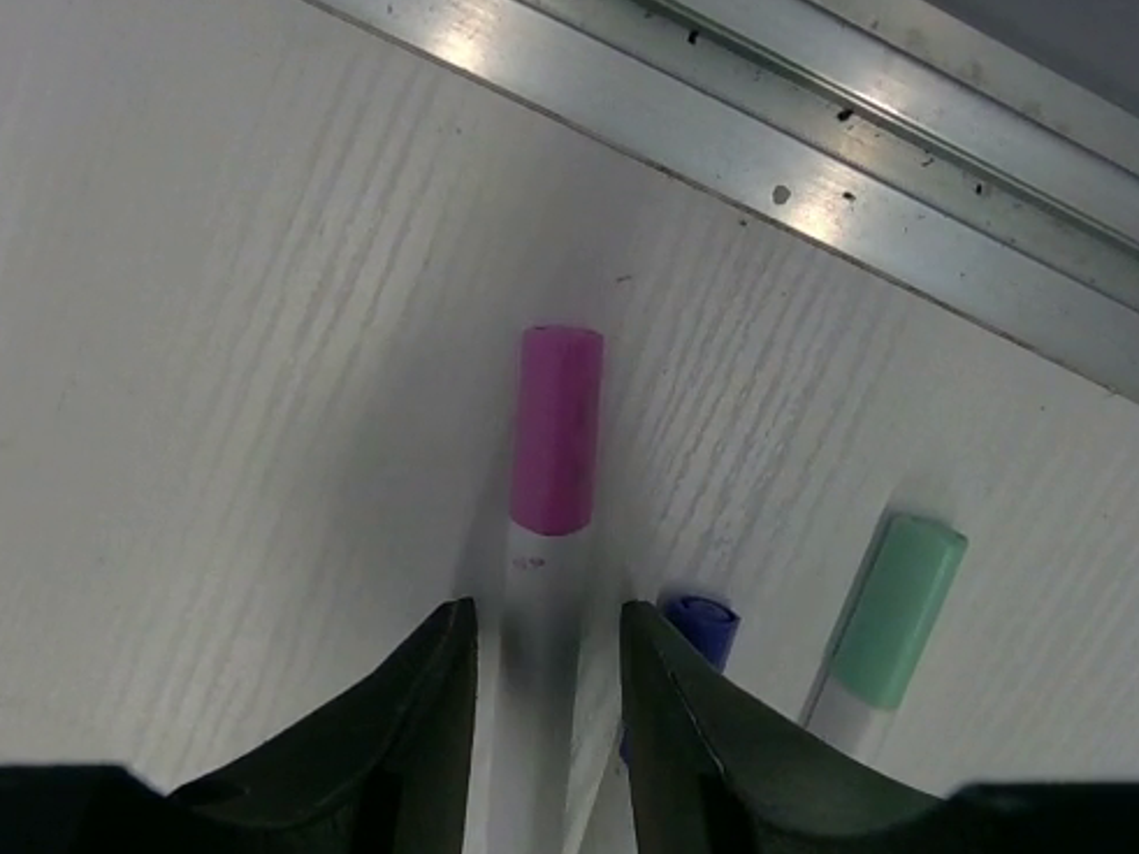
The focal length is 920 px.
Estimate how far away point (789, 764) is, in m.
0.087
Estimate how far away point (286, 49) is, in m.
0.132
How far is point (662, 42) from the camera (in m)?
0.140
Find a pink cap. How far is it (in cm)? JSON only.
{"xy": [560, 353], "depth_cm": 13.5}
